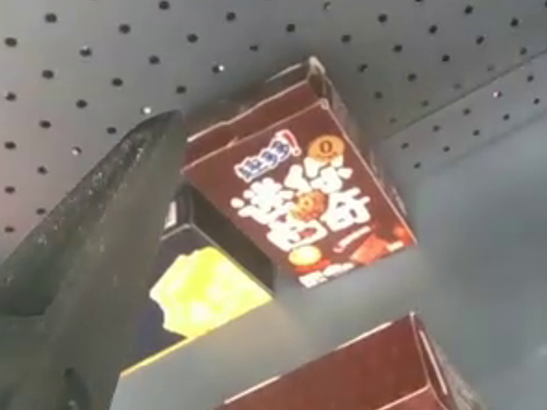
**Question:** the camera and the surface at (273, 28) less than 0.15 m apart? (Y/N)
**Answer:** N

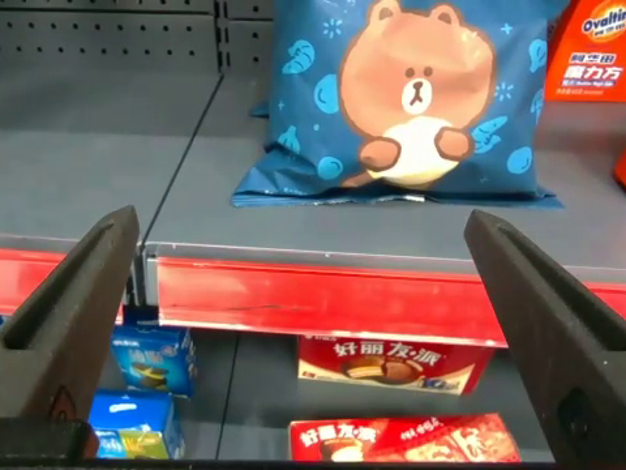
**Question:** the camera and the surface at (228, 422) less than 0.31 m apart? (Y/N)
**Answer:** N

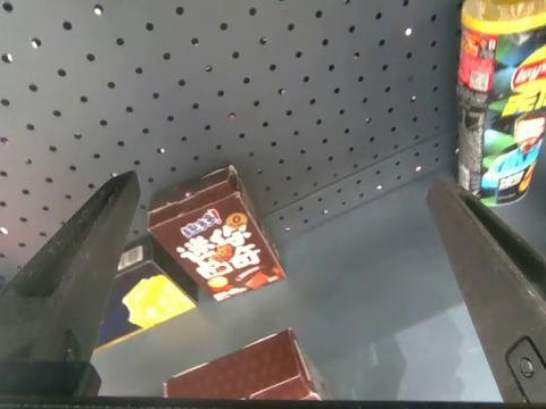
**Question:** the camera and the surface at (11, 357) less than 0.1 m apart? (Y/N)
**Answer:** Y

